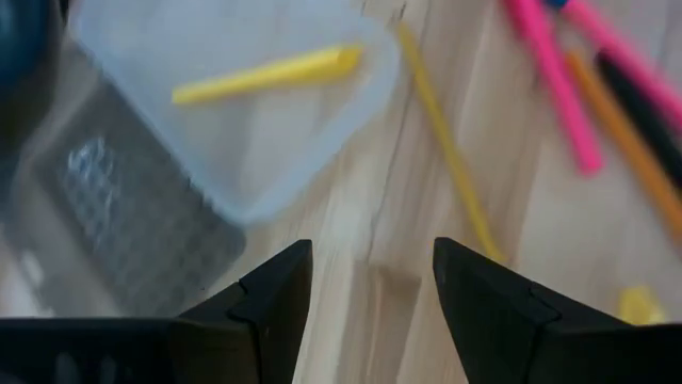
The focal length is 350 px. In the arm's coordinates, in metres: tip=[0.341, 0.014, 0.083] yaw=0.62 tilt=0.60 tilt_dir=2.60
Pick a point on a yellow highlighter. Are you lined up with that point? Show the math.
Yellow highlighter: at (325, 64)
Going straight down, the gripper lands at: (404, 259)
Gap right in the image ≈ -0.041 m
Gap up in the image ≈ 0.118 m
Image right, in the arm's axes = (cos(yaw), sin(yaw)) = (cos(0.62), sin(0.62)) = (0.814, 0.581)
Image up, in the arm's axes = (-sin(yaw), cos(yaw)) = (-0.581, 0.814)
Move = gap right × image right + gap up × image up = -0.041 × (0.814, 0.581) + 0.118 × (-0.581, 0.814) = (-0.102, 0.072) m
Target = tip + move = (0.341, 0.014) + (-0.102, 0.072) = (0.239, 0.086) m
Length of the move = √((-0.102)² + 0.072²) = 0.125 m
Lined up (within 0.02 m)? 0.125 ≥ 0.02, so no
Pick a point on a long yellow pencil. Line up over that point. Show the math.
Long yellow pencil: at (410, 51)
Going straight down, the gripper lands at: (404, 259)
Gap right in the image ≈ 0.010 m
Gap up in the image ≈ 0.124 m
Image right, in the arm's axes = (cos(yaw), sin(yaw)) = (cos(0.62), sin(0.62)) = (0.814, 0.581)
Image up, in the arm's axes = (-sin(yaw), cos(yaw)) = (-0.581, 0.814)
Move = gap right × image right + gap up × image up = 0.010 × (0.814, 0.581) + 0.124 × (-0.581, 0.814) = (-0.064, 0.107) m
Target = tip + move = (0.341, 0.014) + (-0.064, 0.107) = (0.277, 0.121) m
Length of the move = √((-0.064)² + 0.107²) = 0.125 m
Lined up before the move (within 0.02 m)? 0.125 ≥ 0.02, so no
